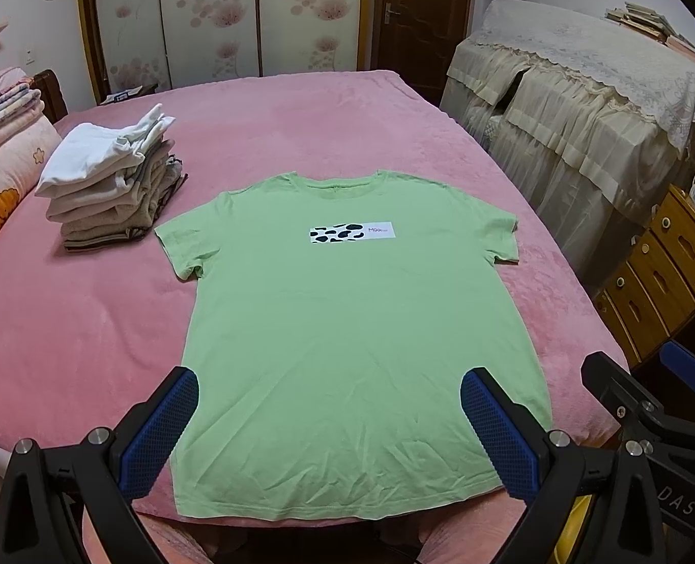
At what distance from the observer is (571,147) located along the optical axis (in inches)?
33.53

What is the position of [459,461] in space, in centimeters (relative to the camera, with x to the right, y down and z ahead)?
(13.3, 20.6, 30.3)

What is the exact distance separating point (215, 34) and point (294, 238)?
6.927 ft

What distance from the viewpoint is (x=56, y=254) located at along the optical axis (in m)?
0.448

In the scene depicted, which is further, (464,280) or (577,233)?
(577,233)

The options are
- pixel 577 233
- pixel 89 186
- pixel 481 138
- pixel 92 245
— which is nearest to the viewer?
pixel 89 186

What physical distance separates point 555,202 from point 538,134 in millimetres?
294

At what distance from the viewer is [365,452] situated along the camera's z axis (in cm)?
30.2

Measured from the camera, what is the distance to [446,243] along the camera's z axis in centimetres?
50.6

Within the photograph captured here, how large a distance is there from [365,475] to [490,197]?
585 millimetres

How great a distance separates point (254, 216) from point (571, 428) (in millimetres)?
611

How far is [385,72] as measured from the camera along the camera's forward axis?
1.372 m

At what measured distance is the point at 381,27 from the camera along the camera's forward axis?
6.822ft

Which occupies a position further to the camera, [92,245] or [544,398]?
[92,245]

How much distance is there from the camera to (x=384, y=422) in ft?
1.057

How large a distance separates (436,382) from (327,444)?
0.148m

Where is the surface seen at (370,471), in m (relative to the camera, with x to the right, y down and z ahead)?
(0.028, 0.204, 0.293)

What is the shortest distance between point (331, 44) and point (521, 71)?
134.5cm

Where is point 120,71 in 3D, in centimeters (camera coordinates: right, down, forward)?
(-171.1, -165.0, 151.4)

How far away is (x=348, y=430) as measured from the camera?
0.314 m

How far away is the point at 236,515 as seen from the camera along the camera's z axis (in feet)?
0.820

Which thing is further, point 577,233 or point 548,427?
point 577,233

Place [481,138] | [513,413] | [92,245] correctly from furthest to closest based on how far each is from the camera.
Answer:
1. [481,138]
2. [92,245]
3. [513,413]
